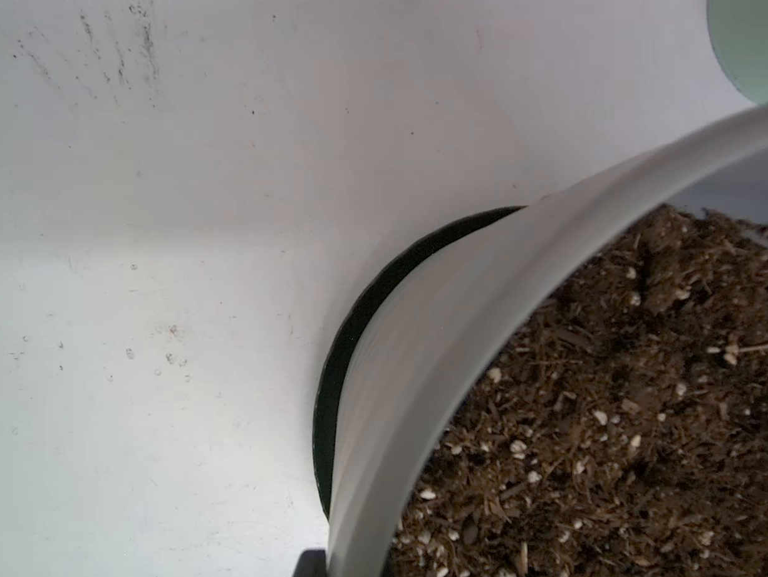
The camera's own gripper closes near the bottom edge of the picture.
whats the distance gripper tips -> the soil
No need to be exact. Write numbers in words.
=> one hundred seven millimetres
